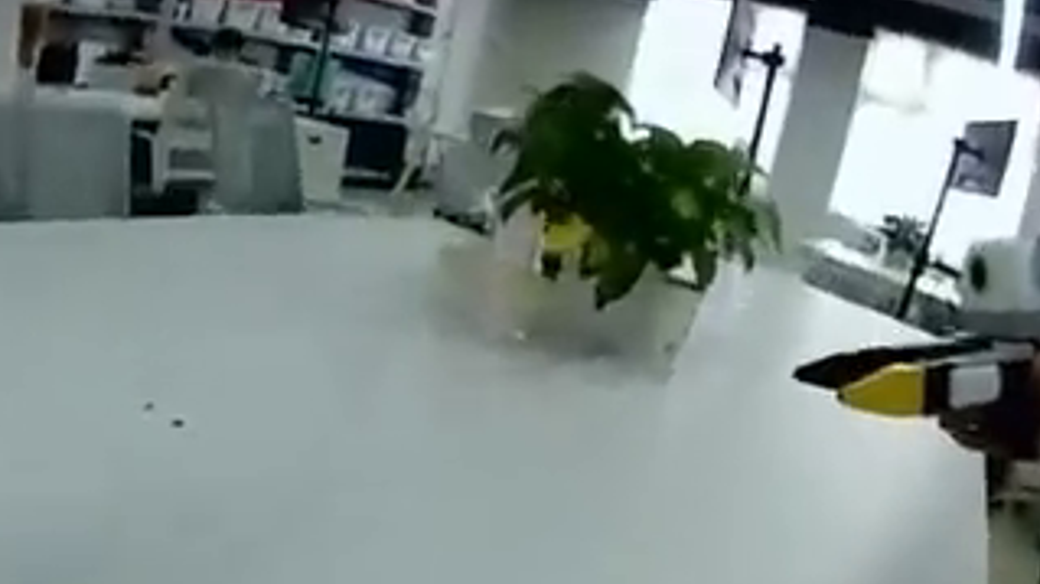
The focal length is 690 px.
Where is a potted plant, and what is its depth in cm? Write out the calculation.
Location: (627, 213)
Edge pixels: (564, 339), (668, 132)
Apparent span = √((668 − 564)² + (339 − 132)²) = 232 px
True span ≈ 29.7 cm
Distance = focal length × true span / apparent span = 690 × 29.7 / 232 = 88.3 cm
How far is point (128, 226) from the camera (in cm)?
92.9
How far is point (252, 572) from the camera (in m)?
0.36
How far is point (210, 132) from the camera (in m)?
2.43
